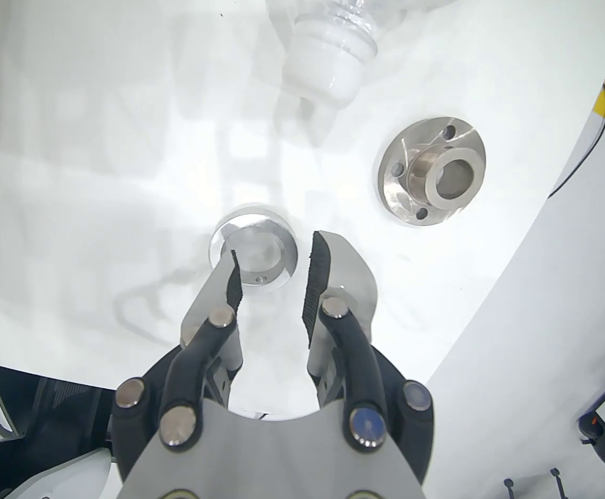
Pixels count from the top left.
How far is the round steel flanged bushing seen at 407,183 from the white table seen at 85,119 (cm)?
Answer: 17.3 centimeters
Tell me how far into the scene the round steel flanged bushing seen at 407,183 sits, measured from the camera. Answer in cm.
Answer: 13.8 centimeters
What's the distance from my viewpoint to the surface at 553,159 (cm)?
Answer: 14.9 centimeters
